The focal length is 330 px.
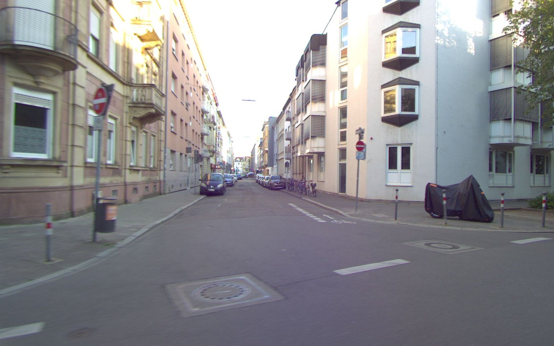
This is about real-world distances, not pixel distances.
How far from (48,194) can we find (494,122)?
68.8 ft

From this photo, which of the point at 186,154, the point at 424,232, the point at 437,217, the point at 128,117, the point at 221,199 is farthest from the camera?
the point at 186,154

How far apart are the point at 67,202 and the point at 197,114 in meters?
30.1

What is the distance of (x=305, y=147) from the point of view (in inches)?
1139

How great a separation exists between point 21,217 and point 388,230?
9455 mm

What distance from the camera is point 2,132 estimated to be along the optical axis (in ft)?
28.1

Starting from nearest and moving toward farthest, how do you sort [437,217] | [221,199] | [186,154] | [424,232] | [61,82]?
1. [424,232]
2. [61,82]
3. [437,217]
4. [221,199]
5. [186,154]

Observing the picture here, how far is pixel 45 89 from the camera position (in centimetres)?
953

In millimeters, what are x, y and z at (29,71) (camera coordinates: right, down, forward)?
(-6491, -2564, 8867)

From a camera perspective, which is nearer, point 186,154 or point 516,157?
point 516,157

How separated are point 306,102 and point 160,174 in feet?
45.1

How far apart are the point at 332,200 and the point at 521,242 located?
10764 millimetres

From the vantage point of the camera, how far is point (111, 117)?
1406 centimetres

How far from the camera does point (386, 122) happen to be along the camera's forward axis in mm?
17485

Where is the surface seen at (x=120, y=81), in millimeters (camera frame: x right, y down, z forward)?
(-6773, -3812, 14595)

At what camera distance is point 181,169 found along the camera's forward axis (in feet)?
95.4

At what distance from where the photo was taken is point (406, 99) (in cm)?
2181

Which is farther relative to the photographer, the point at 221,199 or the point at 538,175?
the point at 538,175

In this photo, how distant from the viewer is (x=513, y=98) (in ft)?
58.5

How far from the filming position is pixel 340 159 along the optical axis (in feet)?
77.3

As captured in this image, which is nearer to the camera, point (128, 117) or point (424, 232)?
point (424, 232)

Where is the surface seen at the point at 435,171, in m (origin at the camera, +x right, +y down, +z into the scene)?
(8.03, -0.09, 16.55)

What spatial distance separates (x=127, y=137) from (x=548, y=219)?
16764 millimetres
